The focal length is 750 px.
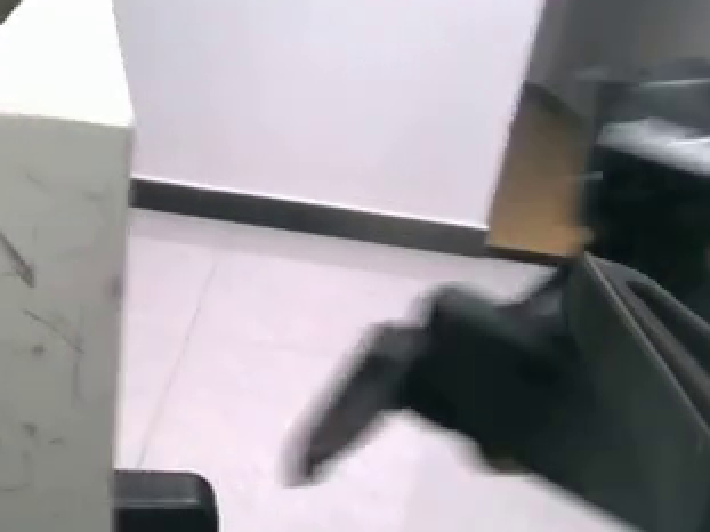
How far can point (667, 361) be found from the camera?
0.106 metres

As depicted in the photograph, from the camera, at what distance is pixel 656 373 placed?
0.105m

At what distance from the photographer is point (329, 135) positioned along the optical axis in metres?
1.575

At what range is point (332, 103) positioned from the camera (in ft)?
5.120

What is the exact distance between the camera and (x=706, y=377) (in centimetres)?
10.3
